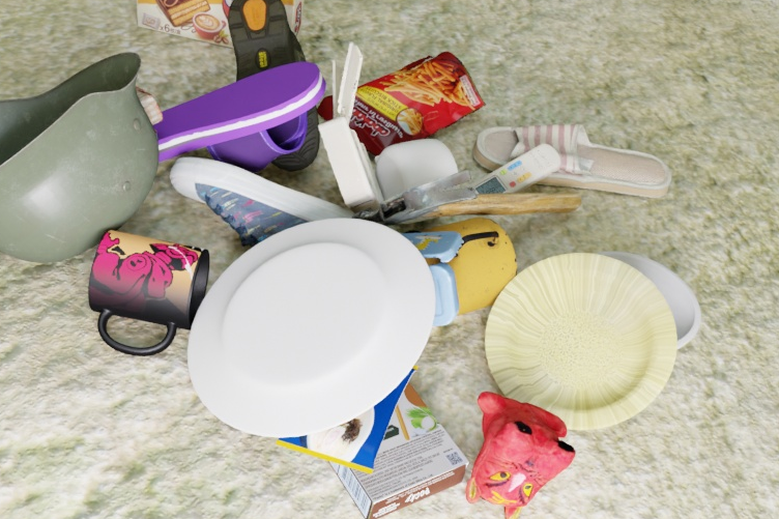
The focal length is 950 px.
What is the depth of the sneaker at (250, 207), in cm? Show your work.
Edge pixels: (177, 158), (335, 218)
Physical span parallel to the image plane ~ 18.6 cm
Span in pixels = sqrt((335 - 177)**2 + (218 - 158)**2) = 169 px
Distance from the camera = focal length * physical span / span in pixels = 950 * 18.6 / 169 = 104.6 cm
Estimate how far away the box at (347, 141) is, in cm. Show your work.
Edge pixels: (350, 43), (373, 211)
Physical span parallel to the image plane ~ 18.8 cm
Span in pixels = sqrt((373 - 350)**2 + (211 - 43)**2) = 170 px
Distance from the camera = focal length * physical span / span in pixels = 950 * 18.8 / 170 = 105.1 cm
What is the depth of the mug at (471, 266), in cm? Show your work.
Edge pixels: (458, 221), (489, 306)
Physical span parallel to the image plane ~ 9.4 cm
Span in pixels = sqrt((489 - 458)**2 + (306 - 221)**2) = 90 px
Distance from the camera = focal length * physical span / span in pixels = 950 * 9.4 / 90 = 99.2 cm
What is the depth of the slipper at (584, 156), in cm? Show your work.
Edge pixels: (474, 144), (669, 169)
Physical span parallel to the image plane ~ 25.7 cm
Span in pixels = sqrt((669 - 474)**2 + (169 - 144)**2) = 197 px
Distance from the camera = focal length * physical span / span in pixels = 950 * 25.7 / 197 = 123.9 cm
